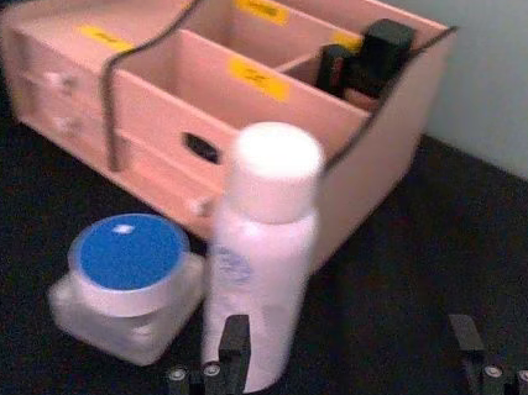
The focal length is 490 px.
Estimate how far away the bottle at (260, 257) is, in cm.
20.5
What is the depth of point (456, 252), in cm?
36.9
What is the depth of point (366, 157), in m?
0.309
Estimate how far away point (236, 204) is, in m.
0.185
